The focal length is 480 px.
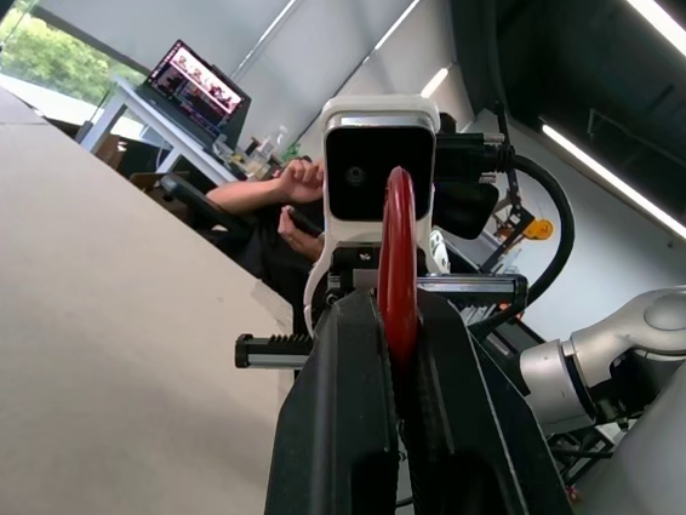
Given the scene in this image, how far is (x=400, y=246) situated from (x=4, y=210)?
0.40 m

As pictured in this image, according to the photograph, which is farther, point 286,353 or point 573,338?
point 573,338

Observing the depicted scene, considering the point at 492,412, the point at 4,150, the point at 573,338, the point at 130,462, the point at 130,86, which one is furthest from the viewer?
the point at 130,86

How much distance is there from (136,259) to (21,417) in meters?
0.25

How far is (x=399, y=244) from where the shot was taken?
0.08 m

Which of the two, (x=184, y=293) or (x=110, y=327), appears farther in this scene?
(x=184, y=293)

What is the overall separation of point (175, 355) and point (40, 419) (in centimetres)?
13.6

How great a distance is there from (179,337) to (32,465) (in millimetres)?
188

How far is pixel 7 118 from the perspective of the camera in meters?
0.53

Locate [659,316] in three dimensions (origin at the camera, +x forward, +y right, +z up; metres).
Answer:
(0.296, 0.198, -0.037)

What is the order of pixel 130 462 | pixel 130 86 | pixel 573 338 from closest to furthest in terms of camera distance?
pixel 130 462 → pixel 573 338 → pixel 130 86

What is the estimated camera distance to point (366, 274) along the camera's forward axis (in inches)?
6.95

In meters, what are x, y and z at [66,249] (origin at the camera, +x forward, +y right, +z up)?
(0.386, -0.224, 0.007)

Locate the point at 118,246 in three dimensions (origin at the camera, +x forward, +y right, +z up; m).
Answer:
(0.459, -0.215, 0.010)

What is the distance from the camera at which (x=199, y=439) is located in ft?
1.00

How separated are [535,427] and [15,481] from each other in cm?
22.7

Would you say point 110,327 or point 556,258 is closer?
point 556,258

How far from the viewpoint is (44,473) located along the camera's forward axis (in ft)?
0.70

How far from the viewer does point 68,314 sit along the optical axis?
0.32 m

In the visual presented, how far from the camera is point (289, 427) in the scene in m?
0.06

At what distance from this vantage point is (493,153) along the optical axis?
7.07 inches

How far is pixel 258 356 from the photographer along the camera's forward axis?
7.50 inches

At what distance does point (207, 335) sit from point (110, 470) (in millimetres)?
205
